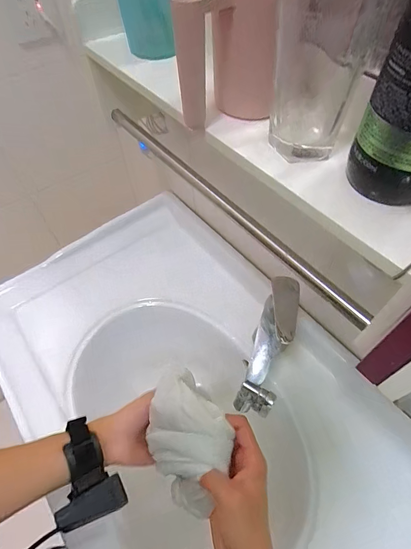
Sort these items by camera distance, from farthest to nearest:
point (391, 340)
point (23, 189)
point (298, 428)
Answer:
1. point (23, 189)
2. point (298, 428)
3. point (391, 340)

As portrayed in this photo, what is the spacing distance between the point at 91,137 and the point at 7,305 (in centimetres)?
37.8

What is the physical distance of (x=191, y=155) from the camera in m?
0.662

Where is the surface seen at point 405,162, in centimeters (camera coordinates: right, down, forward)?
(13.1, -7.3, 20.5)

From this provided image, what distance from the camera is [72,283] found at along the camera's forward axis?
657mm

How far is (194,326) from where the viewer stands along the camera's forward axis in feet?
2.059

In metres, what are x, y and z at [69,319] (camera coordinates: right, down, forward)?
(-0.261, 0.086, 0.629)

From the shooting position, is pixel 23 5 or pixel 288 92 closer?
pixel 288 92

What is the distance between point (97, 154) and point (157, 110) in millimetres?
243

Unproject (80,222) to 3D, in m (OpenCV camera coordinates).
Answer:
(-0.325, -0.137, 0.851)

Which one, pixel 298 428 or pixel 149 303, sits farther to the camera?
pixel 149 303

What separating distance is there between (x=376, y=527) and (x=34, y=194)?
91.8 cm

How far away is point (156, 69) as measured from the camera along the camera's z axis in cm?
40.7

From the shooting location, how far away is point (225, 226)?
2.190 feet

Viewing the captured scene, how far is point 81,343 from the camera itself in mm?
623

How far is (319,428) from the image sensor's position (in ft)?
1.676

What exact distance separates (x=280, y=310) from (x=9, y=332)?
1.659 ft

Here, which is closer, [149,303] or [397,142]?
[397,142]

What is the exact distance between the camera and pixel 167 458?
0.318 m

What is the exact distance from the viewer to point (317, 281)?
0.317 meters

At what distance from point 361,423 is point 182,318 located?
34.9 cm

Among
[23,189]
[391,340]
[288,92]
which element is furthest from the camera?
[23,189]

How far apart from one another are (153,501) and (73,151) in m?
0.705
